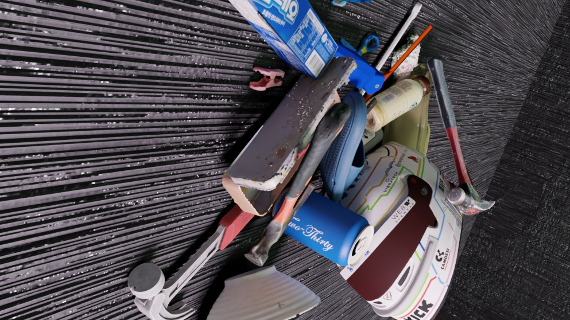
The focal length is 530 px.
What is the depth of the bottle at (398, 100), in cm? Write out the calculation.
Edges: (365, 124), (430, 83)
Actual size parallel to the image plane: about 14.3 cm
Size in the image = sqrt((430 - 365)^2 + (124 - 83)^2) = 77 px
Depth = focal length * actual size / size in the image = 530 * 14.3 / 77 = 98.4 cm
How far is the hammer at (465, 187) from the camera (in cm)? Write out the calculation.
Edges: (428, 60), (485, 210)
Actual size parallel to the image plane: about 30.1 cm
Size in the image = sqrt((485 - 428)^2 + (210 - 60)^2) = 160 px
Depth = focal length * actual size / size in the image = 530 * 30.1 / 160 = 99.7 cm
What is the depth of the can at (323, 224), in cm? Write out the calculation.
Edges: (296, 211), (365, 252)
Actual size parallel to the image plane: about 12.3 cm
Size in the image = sqrt((365 - 296)^2 + (252 - 211)^2) = 80 px
Depth = focal length * actual size / size in the image = 530 * 12.3 / 80 = 81.5 cm
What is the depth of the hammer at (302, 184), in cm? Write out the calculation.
Edges: (345, 103), (255, 264)
Actual size parallel to the image plane: about 22.2 cm
Size in the image = sqrt((345 - 255)^2 + (264 - 103)^2) = 184 px
Depth = focal length * actual size / size in the image = 530 * 22.2 / 184 = 63.9 cm
